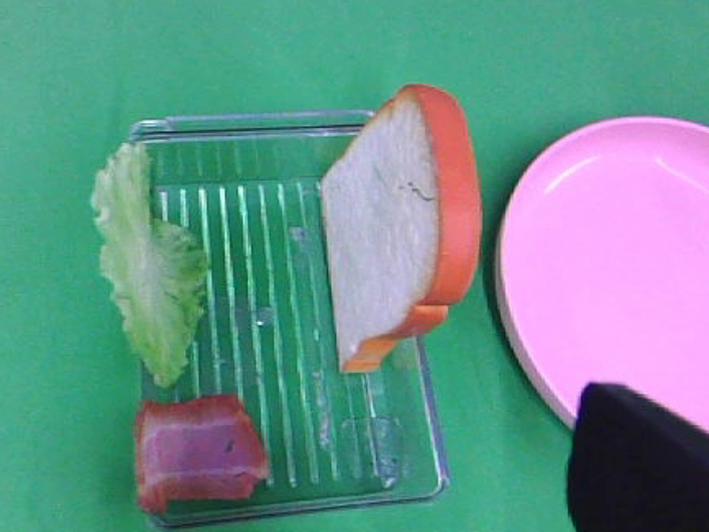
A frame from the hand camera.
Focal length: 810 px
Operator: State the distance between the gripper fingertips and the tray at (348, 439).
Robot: 30.0 cm
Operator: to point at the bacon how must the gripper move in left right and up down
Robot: 1.9 cm left and 16.5 cm down
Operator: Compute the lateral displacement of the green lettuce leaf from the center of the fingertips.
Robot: 4.1 cm left
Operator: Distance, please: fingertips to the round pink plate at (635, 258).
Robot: 40.4 cm
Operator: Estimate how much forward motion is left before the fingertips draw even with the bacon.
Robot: 23.0 cm
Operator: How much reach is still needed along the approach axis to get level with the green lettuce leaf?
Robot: 27.3 cm
